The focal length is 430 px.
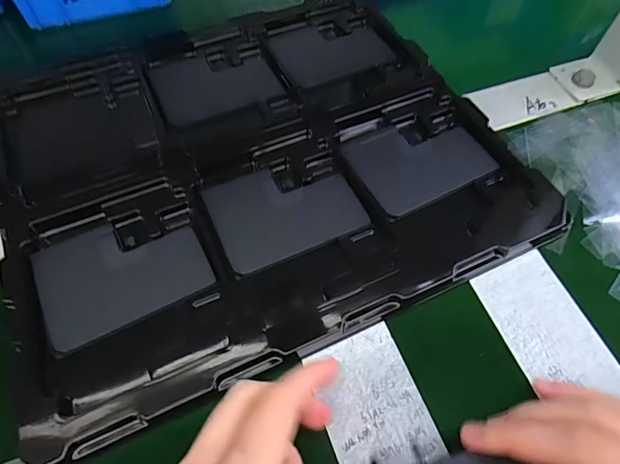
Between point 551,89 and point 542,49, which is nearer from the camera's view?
point 551,89

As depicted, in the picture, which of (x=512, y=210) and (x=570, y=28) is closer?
(x=512, y=210)

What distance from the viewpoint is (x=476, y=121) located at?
0.310m

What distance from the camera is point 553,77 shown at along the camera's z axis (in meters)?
0.354

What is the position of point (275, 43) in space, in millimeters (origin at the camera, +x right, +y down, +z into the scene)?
(-29, -159, 367)

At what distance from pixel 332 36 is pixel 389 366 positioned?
281 millimetres

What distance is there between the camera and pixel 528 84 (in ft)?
1.155

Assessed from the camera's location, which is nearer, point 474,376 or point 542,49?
point 474,376

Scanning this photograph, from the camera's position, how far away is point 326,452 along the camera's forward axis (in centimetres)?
21.2

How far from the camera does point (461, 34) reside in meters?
0.576

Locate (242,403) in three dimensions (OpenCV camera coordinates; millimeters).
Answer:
(-28, 70, 178)

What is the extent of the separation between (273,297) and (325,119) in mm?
136

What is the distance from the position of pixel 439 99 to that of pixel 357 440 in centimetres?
24.1

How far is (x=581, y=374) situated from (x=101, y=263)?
0.274 metres

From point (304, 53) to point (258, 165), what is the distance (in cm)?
13.3

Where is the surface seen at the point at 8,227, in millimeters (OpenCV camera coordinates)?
(-183, -3, 264)

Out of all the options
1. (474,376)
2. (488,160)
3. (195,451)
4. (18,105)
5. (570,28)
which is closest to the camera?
(195,451)

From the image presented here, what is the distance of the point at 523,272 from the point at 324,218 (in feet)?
0.412

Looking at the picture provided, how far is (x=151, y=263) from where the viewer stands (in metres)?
0.256

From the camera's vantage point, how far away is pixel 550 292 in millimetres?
257

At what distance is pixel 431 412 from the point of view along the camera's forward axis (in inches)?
8.73

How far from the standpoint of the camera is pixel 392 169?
0.956ft

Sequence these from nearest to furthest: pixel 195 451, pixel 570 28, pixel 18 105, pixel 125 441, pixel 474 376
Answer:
pixel 195 451 < pixel 125 441 < pixel 474 376 < pixel 18 105 < pixel 570 28
